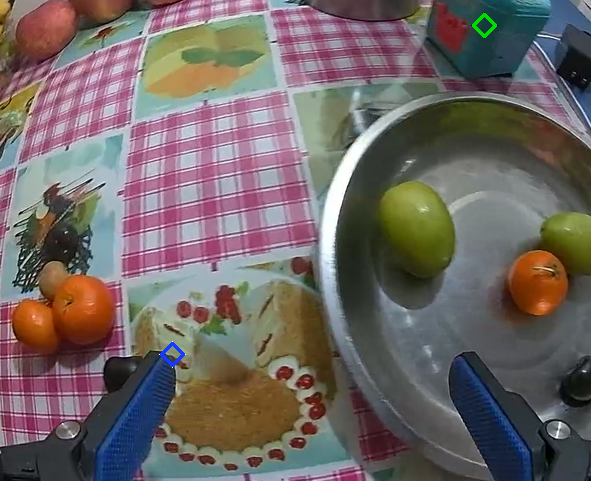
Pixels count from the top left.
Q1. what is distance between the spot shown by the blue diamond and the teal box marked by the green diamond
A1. 30.2 cm

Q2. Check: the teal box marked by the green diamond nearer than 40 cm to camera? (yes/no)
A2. Yes

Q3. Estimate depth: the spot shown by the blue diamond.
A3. 18.6 cm

